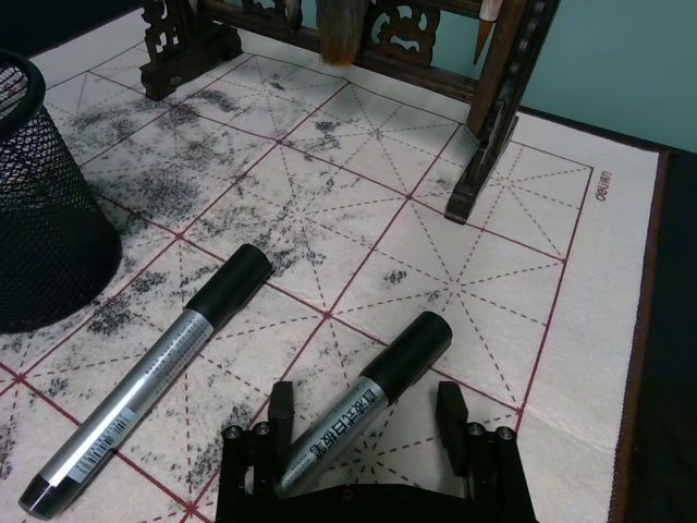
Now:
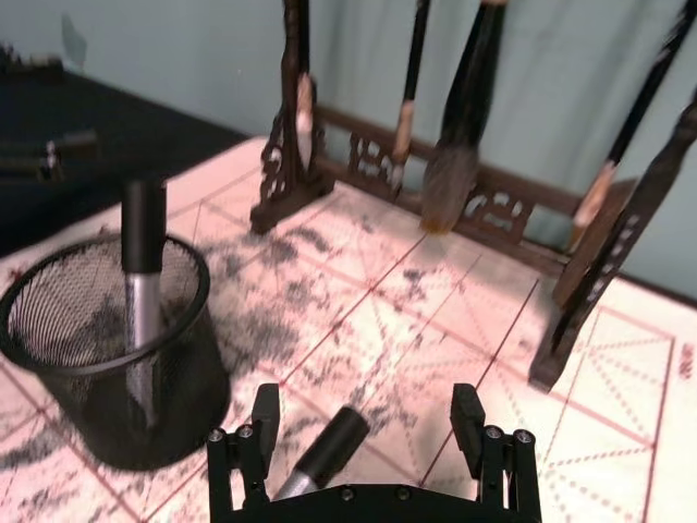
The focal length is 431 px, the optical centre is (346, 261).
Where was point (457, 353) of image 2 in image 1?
[371, 194]
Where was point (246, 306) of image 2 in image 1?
[140, 168]
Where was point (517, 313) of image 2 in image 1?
[437, 155]
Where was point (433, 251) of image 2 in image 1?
[350, 102]
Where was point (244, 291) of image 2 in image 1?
[137, 154]
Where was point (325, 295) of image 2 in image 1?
[228, 151]
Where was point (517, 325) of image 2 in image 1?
[436, 165]
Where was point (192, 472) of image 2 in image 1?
[77, 327]
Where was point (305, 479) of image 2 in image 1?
[196, 314]
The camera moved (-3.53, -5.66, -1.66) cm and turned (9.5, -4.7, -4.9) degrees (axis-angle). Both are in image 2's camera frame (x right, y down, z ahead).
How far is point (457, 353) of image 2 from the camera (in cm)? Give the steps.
Same point in image 1: (371, 194)
Lens distortion: small
Corrected for the turn = (371, 194) rotated by (-9.5, 4.7, 4.9) degrees = (409, 270)
Parallax in y = 270 − 353 = -83 px
Pixels from centre = 270 − 261 = 9 px
Depth = (focal length × move down − pixels from centre × move ahead) ÷ parallax = (431 × (-5.66) − 9 × (-1.66)) ÷ (-83) = (-2439.46 − (-14.94)) ÷ (-83) = -2424.52 ÷ (-83) = 29.2 cm
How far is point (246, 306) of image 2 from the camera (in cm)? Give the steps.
Same point in image 1: (140, 168)
Lens distortion: small
Corrected for the turn = (140, 168) rotated by (-9.5, 4.7, 4.9) degrees = (191, 228)
Parallax in y = 228 − 306 = -78 px
Pixels from centre = 228 − 261 = -33 px
Depth = (focal length × move down − pixels from centre × move ahead) ÷ parallax = (431 × (-5.66) − (-33) × (-1.66)) ÷ (-78) = (-2439.46 − 54.78) ÷ (-78) = -2494.24 ÷ (-78) = 32.0 cm
